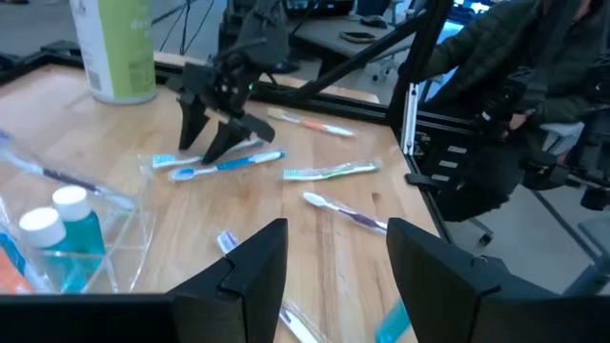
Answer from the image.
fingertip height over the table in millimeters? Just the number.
220

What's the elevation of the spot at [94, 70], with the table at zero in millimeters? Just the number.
57

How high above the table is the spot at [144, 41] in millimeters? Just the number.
107

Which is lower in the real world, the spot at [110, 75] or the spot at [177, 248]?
spot at [177, 248]

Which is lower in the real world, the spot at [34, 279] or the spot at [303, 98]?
spot at [303, 98]

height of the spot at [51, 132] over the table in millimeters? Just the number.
0

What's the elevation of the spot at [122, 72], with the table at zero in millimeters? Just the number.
60

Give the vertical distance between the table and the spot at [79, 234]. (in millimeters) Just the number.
67

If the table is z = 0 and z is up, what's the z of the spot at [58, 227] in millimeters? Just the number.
91

